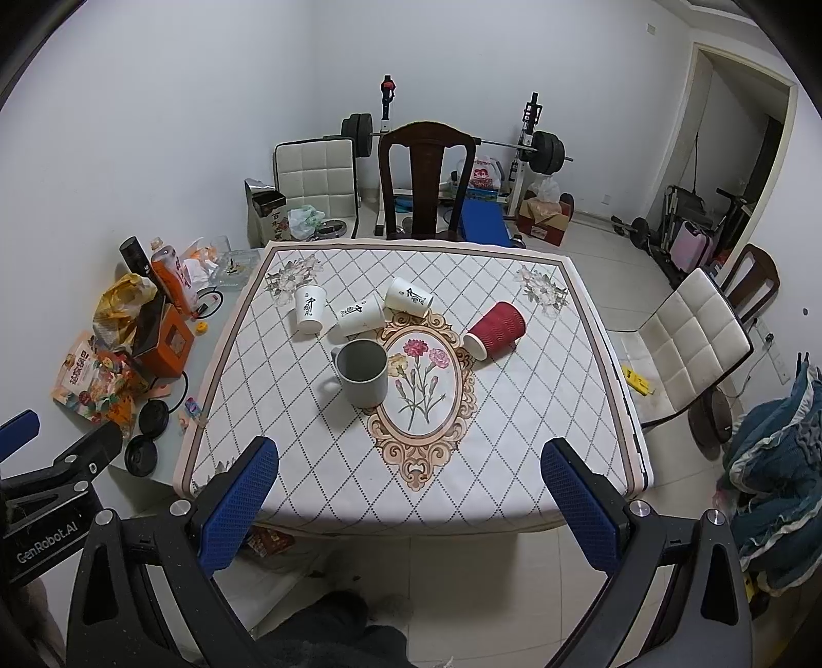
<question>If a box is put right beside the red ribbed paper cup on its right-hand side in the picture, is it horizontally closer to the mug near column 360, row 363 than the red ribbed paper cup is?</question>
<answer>No</answer>
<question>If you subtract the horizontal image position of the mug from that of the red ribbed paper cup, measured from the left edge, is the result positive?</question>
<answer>Yes</answer>
